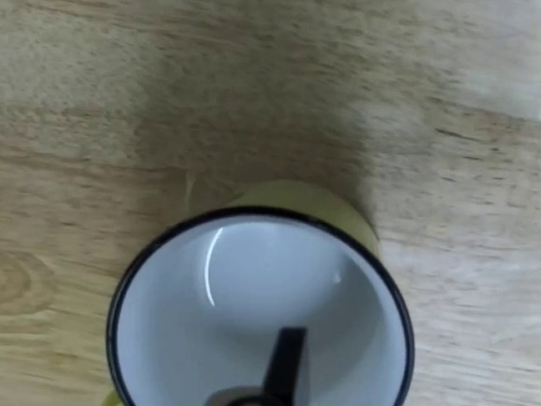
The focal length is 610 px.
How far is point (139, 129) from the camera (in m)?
0.254
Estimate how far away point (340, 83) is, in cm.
25.0
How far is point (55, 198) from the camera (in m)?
0.263
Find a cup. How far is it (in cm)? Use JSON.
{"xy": [267, 266], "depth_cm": 26.6}
